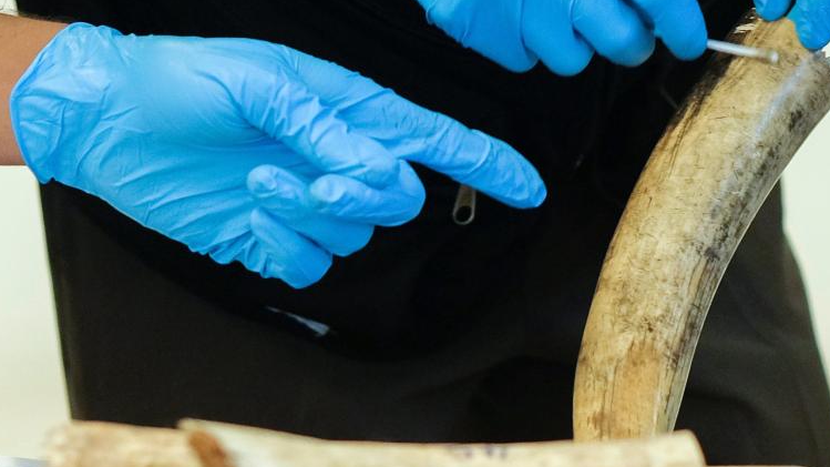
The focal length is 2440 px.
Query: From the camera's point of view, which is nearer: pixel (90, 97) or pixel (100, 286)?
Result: Pixel (90, 97)
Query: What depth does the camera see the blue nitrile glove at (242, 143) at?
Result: 40.5 inches
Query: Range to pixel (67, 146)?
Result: 40.7 inches
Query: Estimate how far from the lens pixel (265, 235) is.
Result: 40.4 inches
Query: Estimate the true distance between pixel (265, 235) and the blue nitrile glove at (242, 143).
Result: 1.6 inches
